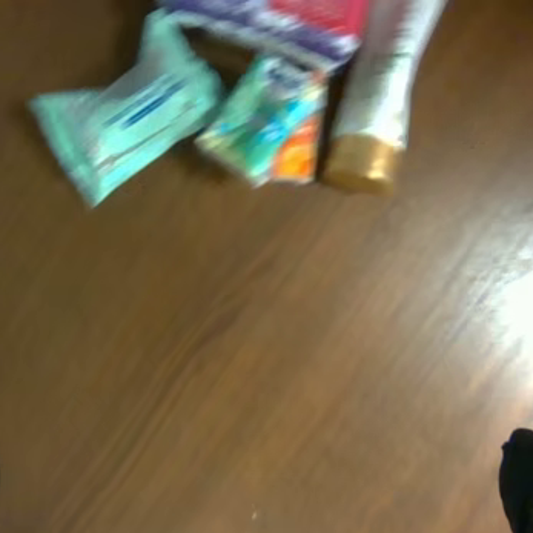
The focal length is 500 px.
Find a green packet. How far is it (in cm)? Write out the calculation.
Location: (111, 128)
Opposite edges: (58, 157), (195, 56)
Apparent size = sqrt((195 - 58)**2 + (157 - 56)**2) = 170 px
Actual size ~ 11.9 cm
Distance = focal length * actual size / apparent size = 500 * 11.9 / 170 = 35.0 cm
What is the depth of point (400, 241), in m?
0.38
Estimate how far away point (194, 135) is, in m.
0.38
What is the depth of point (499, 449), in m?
0.39
